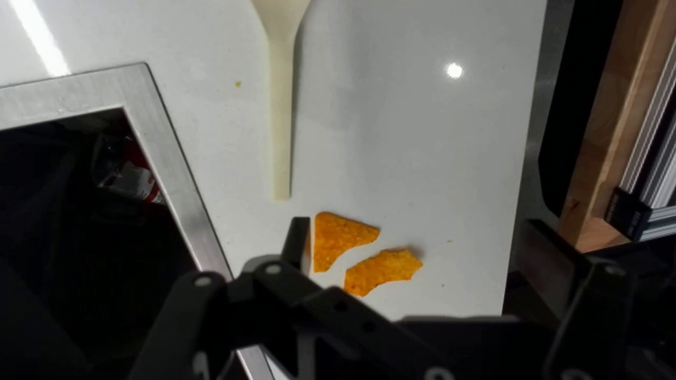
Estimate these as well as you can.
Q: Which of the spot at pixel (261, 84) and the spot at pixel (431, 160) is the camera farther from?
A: the spot at pixel (431, 160)
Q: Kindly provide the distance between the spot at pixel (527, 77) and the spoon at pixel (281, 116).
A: ~0.142 m
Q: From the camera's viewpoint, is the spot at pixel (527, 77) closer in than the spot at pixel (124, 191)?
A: yes
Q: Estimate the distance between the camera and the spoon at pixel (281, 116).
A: ~0.198 m
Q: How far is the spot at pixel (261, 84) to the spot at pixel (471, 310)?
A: ~0.252 m
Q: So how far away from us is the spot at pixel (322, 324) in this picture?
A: ~0.086 m
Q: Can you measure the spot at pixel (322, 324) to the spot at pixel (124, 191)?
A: ~0.420 m
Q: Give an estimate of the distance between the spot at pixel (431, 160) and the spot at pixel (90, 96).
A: ~0.181 m
